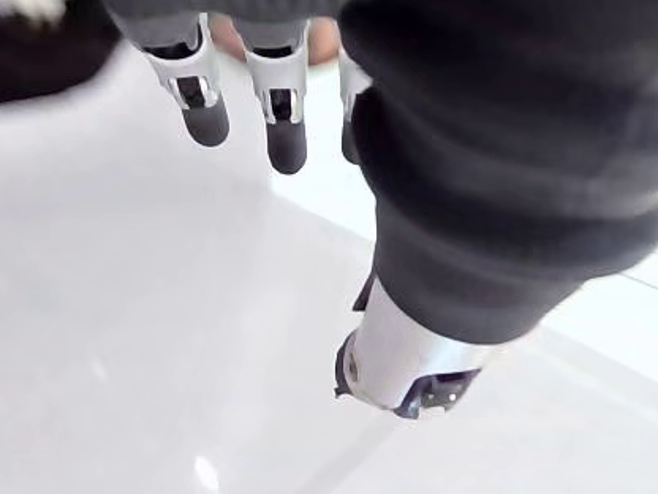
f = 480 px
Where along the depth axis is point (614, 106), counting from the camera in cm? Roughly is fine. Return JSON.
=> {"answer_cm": 6}
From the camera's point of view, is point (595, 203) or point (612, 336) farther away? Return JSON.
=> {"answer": "point (612, 336)"}
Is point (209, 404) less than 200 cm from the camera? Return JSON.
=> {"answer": true}
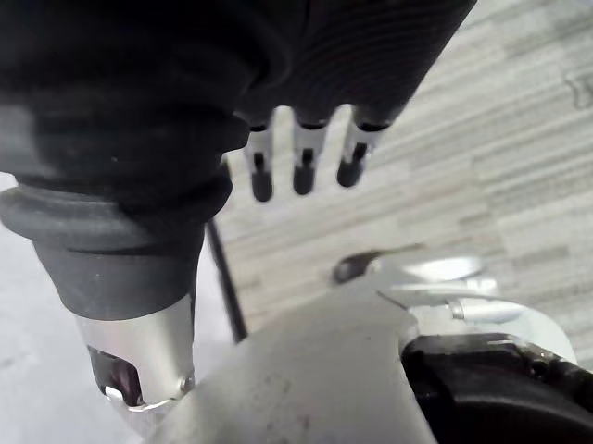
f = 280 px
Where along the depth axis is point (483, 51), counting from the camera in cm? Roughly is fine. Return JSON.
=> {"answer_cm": 53}
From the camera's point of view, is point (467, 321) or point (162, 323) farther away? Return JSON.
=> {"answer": "point (467, 321)"}
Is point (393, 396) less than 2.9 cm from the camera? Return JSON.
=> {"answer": false}
